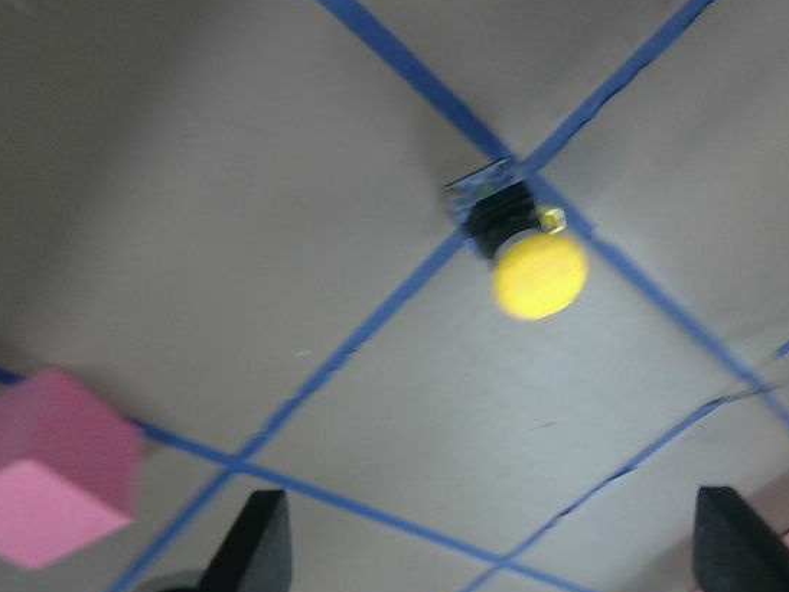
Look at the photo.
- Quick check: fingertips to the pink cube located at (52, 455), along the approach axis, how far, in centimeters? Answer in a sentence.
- The approach depth from the fingertips to the pink cube located at (52, 455) is about 11.3 cm.
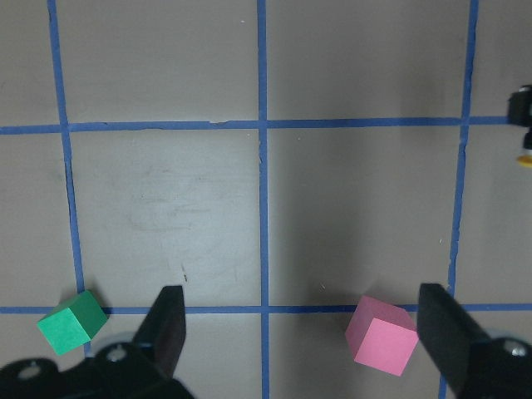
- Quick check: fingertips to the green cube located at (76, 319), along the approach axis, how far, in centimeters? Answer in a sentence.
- The approach depth from the fingertips to the green cube located at (76, 319) is about 26.0 cm.
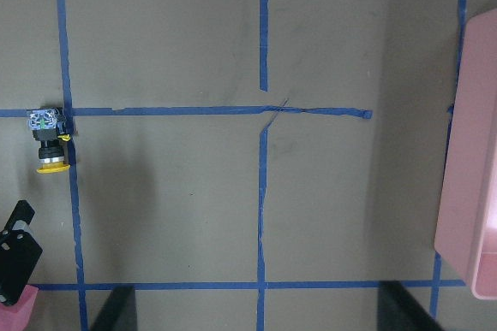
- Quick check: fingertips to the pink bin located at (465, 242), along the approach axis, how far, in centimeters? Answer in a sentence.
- The approach depth from the fingertips to the pink bin located at (465, 242) is about 28.1 cm.
